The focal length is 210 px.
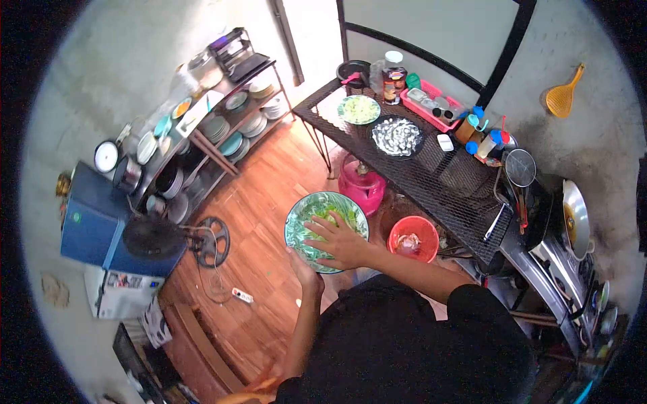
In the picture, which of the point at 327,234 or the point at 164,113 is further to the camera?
the point at 164,113

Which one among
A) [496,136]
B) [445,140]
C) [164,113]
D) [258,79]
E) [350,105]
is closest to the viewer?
[496,136]

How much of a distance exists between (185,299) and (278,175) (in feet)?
4.99

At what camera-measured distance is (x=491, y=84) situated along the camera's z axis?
63.2 cm

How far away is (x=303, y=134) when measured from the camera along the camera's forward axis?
1868 mm

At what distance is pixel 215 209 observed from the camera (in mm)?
1737

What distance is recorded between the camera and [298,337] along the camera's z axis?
409 millimetres

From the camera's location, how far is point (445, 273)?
38.2cm

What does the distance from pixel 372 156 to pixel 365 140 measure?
0.312ft

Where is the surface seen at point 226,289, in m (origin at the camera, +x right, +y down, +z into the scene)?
(-0.933, 0.731, 1.466)

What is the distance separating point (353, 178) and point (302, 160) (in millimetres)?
750

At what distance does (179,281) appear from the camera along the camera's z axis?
59.56 inches

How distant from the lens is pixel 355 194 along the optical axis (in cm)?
118.3

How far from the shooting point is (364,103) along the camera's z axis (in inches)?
37.81

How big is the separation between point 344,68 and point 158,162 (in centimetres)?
144.0

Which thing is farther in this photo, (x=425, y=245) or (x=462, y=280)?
(x=425, y=245)

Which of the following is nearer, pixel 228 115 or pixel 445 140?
pixel 445 140

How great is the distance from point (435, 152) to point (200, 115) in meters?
1.51

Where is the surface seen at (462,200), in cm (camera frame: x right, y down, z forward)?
(56.2, -1.4, 80.6)

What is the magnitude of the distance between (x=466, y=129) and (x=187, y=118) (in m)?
1.84

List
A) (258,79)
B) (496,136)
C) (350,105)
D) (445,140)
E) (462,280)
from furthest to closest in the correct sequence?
1. (258,79)
2. (350,105)
3. (445,140)
4. (496,136)
5. (462,280)

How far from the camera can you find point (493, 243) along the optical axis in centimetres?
71.8

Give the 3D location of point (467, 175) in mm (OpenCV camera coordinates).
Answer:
(618, -133, 839)
